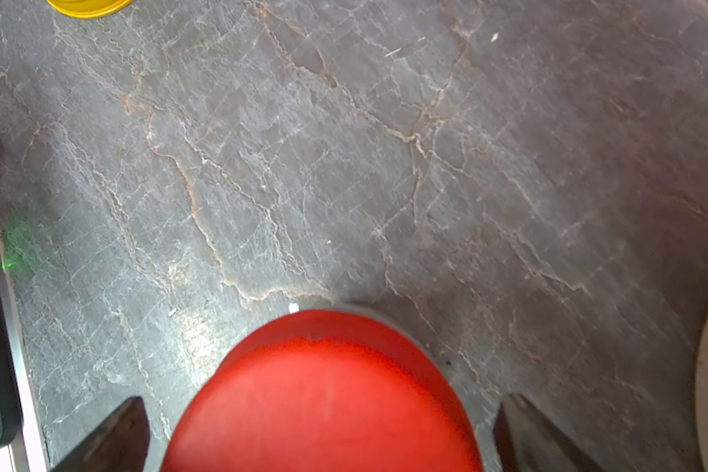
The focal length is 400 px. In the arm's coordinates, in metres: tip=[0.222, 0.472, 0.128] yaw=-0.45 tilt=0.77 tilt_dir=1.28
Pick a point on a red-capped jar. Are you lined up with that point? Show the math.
Red-capped jar: pixel (322, 440)
Spot straight below the gripper: (320, 425)
Offset right in the picture ≈ 0.004 m
Offset up in the picture ≈ 0.002 m
Picture right, in the arm's axes = (cos(yaw), sin(yaw)) = (cos(-0.45), sin(-0.45)) = (0.900, -0.435)
Picture up, in the arm's axes = (-sin(yaw), cos(yaw)) = (0.435, 0.900)
Move = offset right * picture right + offset up * picture up = 0.004 * (0.900, -0.435) + 0.002 * (0.435, 0.900) = (0.004, 0.000) m
Goal = tip + move = (0.222, 0.472) + (0.004, 0.000) = (0.226, 0.472) m
Length of the move = sqrt(0.004^2 + 0.000^2) = 0.004 m
Lined up (within 0.02 m)? 0.004 < 0.02, so yes
